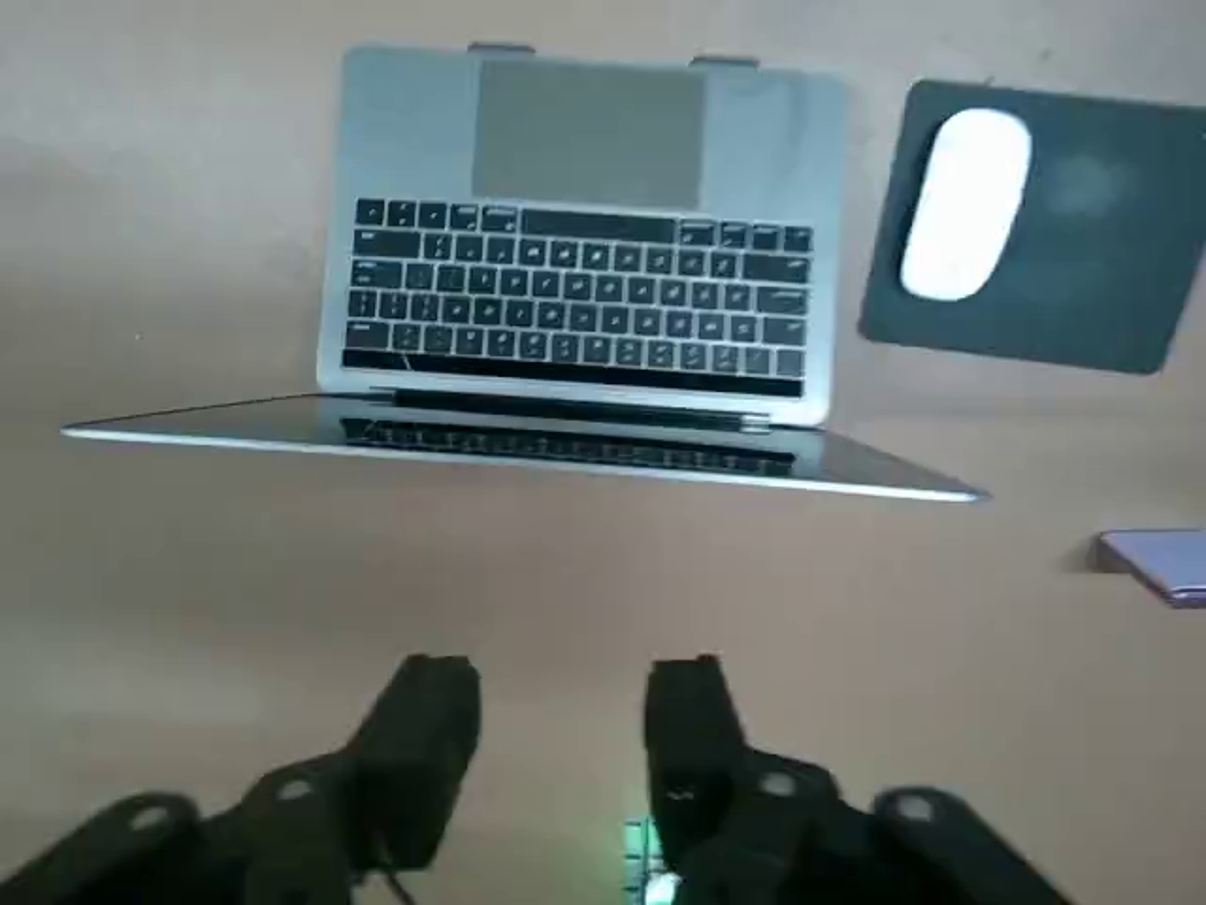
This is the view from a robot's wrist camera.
Please state how far the white mouse seen at (963, 176) has to travel left/right, up/down and forward/back, in directions relative to the camera, to get to the thin purple-grey phone seen at (1161, 562). Use millimeters. Roughly is fine. right by 158; down by 248; forward by 44
Is the grey laptop seen at (585, 264) to the left or right of the thin purple-grey phone seen at (1161, 562) in the image? left
Is the white mouse seen at (963, 176) less than 110mm wide from edge to edge? yes
With respect to the grey laptop seen at (585, 264), does the thin purple-grey phone seen at (1161, 562) appear down or up in the frame? down
